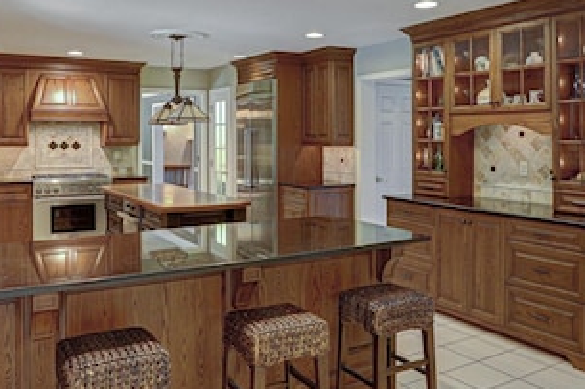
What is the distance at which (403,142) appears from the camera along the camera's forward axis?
6.58m

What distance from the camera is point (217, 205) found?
4827 mm

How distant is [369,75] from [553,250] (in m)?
2.96

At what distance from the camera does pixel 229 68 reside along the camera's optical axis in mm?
7854

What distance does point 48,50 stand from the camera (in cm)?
656

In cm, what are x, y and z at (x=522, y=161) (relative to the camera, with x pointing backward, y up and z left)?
(-469, 27, -183)

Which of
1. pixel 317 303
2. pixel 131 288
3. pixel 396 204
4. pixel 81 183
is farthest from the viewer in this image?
pixel 81 183

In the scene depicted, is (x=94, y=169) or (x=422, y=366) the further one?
(x=94, y=169)

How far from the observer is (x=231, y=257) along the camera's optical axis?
2.50m

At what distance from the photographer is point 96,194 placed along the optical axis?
6.91 m

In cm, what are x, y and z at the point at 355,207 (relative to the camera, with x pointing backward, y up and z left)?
(-644, -13, -69)

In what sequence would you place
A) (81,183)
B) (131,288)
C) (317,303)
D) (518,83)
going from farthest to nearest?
(81,183) > (518,83) > (317,303) > (131,288)

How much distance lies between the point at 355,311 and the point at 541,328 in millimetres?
1698

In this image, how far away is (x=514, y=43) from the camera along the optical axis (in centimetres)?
426

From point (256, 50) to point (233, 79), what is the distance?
1.29 m

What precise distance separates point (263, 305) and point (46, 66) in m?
5.45

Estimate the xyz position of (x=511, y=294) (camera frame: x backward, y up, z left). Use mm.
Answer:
(-4093, -662, -1483)

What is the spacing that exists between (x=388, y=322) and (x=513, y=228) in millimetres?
1674

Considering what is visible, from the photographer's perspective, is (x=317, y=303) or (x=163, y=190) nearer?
(x=317, y=303)

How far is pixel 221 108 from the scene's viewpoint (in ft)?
26.7

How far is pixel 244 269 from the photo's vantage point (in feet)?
8.44

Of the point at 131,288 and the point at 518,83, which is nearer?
the point at 131,288

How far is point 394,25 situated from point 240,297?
3090mm
